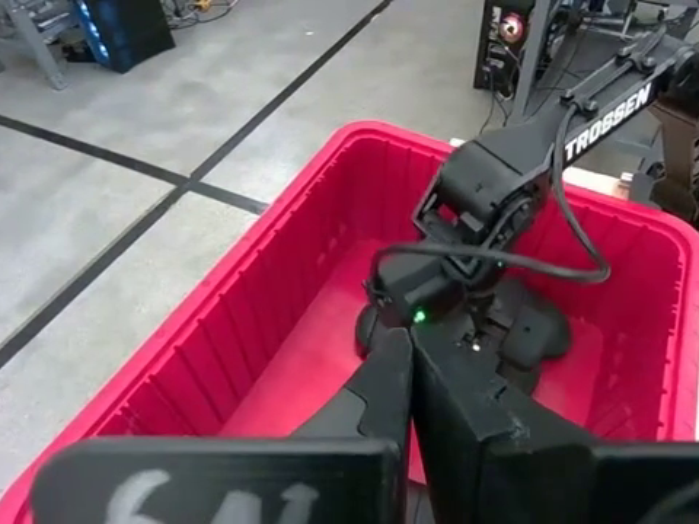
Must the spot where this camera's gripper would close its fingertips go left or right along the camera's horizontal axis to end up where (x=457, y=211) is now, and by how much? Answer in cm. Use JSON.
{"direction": "right", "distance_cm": 7.1}

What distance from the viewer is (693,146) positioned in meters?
0.47

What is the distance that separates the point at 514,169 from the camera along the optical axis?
34.4cm

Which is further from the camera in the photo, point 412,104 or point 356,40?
point 356,40

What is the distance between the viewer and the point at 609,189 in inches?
32.50

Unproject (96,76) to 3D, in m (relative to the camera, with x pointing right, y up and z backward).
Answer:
(-1.600, 1.179, -3.054)

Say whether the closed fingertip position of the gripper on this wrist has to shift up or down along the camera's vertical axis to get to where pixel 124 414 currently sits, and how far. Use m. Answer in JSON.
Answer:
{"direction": "down", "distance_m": 0.106}

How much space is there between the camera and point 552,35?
2505 millimetres

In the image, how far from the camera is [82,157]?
245.5cm

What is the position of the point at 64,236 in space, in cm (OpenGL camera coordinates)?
(-122.2, 10.9, -207.1)

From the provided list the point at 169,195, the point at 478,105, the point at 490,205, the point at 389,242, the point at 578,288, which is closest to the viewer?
the point at 490,205

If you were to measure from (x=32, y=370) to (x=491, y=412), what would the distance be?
1958 mm

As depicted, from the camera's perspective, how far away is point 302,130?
2.48 metres

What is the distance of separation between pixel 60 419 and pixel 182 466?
180.7 cm

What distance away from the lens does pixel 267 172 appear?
7.422 feet

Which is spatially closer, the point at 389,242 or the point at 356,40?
the point at 389,242

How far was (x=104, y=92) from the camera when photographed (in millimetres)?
2901

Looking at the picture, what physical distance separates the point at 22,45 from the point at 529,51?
289.4 centimetres

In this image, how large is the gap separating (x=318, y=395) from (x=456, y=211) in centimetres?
32.9

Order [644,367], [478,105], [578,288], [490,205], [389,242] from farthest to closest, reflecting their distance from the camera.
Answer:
[478,105], [389,242], [578,288], [644,367], [490,205]

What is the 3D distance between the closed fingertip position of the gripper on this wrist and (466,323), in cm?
35.9

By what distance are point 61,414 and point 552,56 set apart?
2.65 meters

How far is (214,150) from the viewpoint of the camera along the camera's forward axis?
2.41m

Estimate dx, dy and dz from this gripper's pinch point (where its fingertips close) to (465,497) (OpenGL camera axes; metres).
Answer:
(0.001, -0.013, 0.043)

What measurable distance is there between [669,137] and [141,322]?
170.5 cm

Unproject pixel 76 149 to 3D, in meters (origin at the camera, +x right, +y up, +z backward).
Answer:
(-1.420, 0.588, -2.512)

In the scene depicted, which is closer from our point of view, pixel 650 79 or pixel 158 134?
pixel 650 79
